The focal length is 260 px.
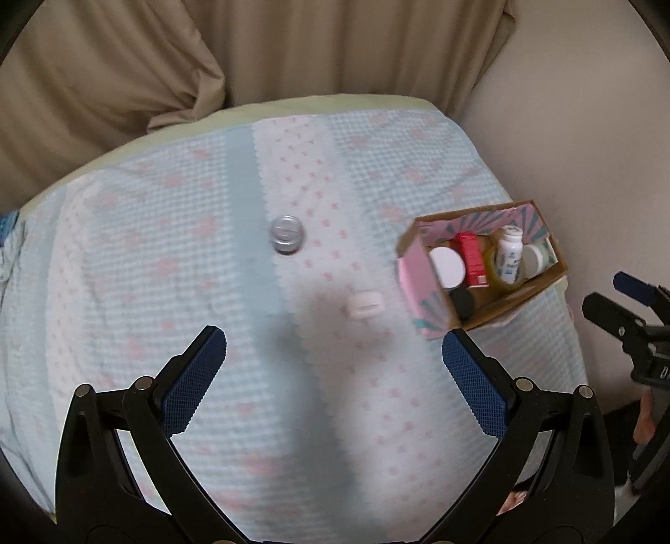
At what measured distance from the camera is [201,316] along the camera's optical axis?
351 millimetres

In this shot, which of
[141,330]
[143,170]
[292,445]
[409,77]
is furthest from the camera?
[409,77]

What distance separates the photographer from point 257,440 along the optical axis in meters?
0.282

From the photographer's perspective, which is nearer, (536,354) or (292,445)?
(292,445)

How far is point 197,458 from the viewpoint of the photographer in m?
0.248

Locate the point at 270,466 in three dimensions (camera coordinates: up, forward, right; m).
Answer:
(-0.294, 0.264, -0.091)

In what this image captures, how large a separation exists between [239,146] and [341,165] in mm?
232

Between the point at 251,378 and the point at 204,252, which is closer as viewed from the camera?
the point at 251,378

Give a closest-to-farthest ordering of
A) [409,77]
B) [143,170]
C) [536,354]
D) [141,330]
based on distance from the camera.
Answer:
[141,330], [536,354], [143,170], [409,77]

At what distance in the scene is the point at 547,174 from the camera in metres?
0.539

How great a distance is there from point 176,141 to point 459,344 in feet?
2.237

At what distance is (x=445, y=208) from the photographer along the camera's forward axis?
0.486m

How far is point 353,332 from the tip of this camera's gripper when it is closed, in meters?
0.256

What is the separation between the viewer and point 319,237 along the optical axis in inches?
17.10

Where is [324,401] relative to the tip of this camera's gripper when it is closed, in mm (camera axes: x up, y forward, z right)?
(-168, 192, -14)

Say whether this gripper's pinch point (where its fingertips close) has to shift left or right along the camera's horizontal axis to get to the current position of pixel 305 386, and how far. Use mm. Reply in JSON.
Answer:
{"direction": "left", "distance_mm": 42}

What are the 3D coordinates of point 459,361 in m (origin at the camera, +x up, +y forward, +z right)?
(-0.041, 0.086, 0.048)

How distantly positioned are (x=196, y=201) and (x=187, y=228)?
0.061 meters

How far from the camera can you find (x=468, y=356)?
0.261 ft

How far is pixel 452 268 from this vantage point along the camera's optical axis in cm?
36.7

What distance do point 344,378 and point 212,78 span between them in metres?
0.719

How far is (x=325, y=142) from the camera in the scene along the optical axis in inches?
21.03

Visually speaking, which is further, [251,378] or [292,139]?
[292,139]

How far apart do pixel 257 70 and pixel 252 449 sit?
828 millimetres

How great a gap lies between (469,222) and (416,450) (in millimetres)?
383

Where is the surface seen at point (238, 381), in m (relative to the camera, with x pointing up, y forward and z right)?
(-0.178, 0.319, -0.138)

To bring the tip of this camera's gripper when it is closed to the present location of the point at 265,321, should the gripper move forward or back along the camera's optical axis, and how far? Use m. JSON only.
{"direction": "forward", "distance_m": 0.234}
